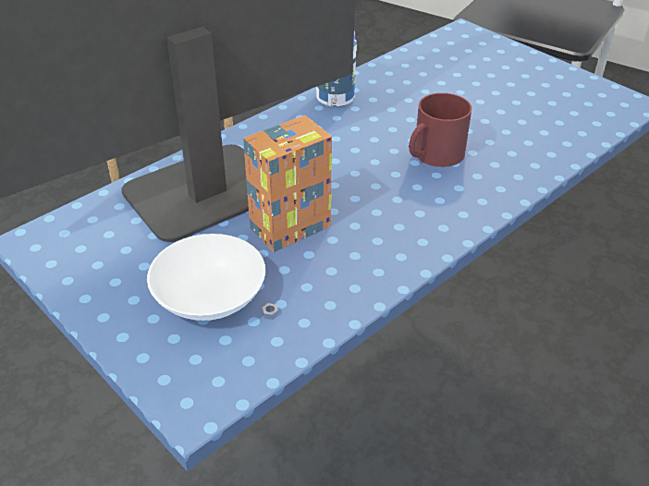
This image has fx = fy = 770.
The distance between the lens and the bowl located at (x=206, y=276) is 108.1 centimetres.
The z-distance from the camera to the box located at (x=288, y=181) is 106.0 centimetres.
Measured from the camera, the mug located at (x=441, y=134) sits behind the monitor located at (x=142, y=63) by 21.1 centimetres.
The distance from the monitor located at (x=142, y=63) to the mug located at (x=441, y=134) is 48.7 centimetres.
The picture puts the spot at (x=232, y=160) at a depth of 128.0 centimetres.
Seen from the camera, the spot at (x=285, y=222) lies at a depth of 110.3 centimetres.
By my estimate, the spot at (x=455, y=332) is 204.0 centimetres from the camera.
